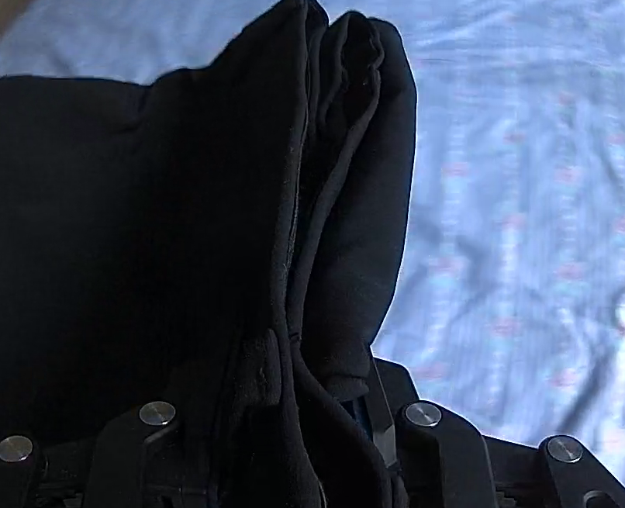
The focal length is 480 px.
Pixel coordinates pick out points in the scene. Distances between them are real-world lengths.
The distance from point 543,74 to point 482,8 is 0.12 metres.
Between point 431,25 and point 543,74, the one closer to the camera is point 543,74.
The depth of point 174,502 is 0.07 metres.
Between point 472,371 and point 554,67, the one that comes first in depth is point 472,371.
Relative to the camera, point 161,40 sits at a depth of 0.57 metres.
Measured from the camera, point 482,8 is 0.45 metres away.
